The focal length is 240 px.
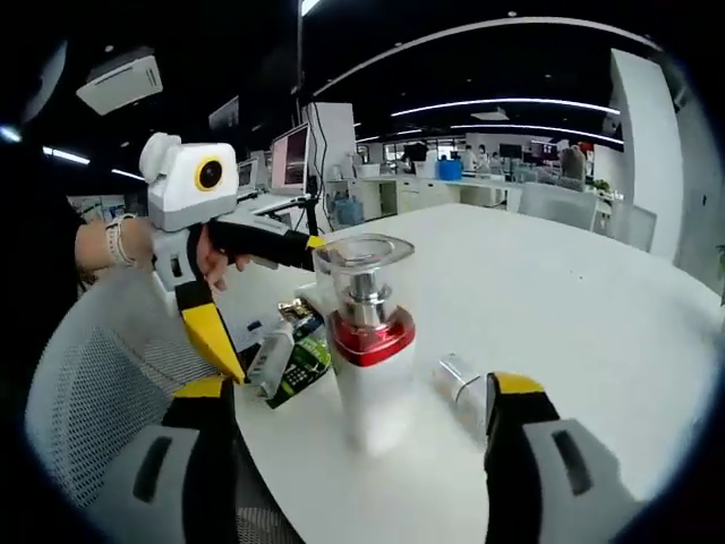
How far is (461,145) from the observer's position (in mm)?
4963

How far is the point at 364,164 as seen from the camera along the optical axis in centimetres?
375.0

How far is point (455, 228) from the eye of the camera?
2.326 feet

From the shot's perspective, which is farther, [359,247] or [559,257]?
[559,257]

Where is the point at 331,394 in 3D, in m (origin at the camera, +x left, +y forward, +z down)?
(0.029, 0.214, 0.123)

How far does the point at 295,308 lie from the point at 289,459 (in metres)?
0.244

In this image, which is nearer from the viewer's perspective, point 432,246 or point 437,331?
point 437,331

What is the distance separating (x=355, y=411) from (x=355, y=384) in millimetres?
32

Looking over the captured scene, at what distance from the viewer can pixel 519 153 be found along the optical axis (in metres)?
3.820

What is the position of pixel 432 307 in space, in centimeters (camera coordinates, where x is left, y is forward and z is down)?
(-10.4, 33.7, 5.3)

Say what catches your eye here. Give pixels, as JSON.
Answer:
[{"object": "grey mesh chair", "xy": [85, 391]}]

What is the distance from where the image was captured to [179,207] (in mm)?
133

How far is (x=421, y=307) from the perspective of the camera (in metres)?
0.342

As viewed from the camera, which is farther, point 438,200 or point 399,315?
point 438,200

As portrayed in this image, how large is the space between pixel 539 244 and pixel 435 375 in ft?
1.825

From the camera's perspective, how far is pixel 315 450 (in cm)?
15.6

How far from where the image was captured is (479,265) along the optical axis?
445 mm

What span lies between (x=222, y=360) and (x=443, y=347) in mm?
235
